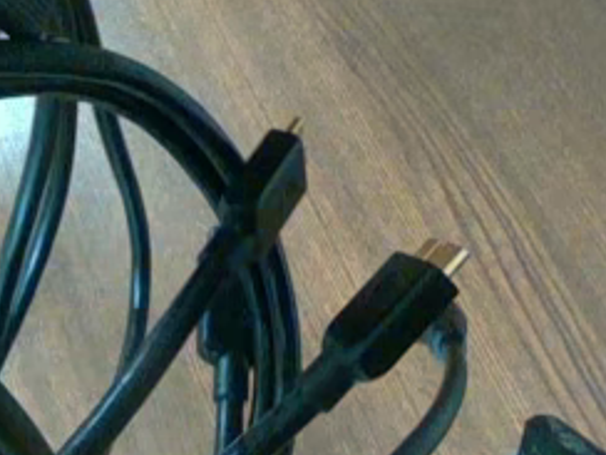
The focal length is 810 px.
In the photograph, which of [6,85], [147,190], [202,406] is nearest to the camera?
[6,85]

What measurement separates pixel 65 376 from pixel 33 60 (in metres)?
0.370

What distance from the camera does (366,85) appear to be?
50.5 cm

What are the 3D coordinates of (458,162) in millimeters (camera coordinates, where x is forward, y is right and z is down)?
(486, 92, -39)

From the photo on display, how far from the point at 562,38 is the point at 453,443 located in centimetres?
25.4

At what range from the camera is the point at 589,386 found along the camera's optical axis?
445 millimetres

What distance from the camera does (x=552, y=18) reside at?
20.05 inches

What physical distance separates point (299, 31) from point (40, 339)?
0.250m

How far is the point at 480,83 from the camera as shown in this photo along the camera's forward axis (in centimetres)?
50.0

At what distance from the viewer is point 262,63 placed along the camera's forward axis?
1.685ft

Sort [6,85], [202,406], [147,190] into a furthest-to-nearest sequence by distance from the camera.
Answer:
[147,190], [202,406], [6,85]

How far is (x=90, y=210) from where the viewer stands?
493 mm

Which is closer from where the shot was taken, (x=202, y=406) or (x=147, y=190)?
(x=202, y=406)

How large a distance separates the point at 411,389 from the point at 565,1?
263 millimetres

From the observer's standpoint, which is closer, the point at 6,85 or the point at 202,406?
the point at 6,85

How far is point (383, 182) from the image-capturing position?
1.591ft

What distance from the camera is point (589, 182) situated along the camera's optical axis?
477 mm

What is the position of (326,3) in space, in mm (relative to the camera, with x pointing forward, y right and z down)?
(524, 15, -148)

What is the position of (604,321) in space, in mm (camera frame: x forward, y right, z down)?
(454, 164, 50)

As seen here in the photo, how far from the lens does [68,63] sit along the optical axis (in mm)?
129

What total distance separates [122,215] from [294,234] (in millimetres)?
106

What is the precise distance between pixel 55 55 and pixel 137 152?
14.92 inches
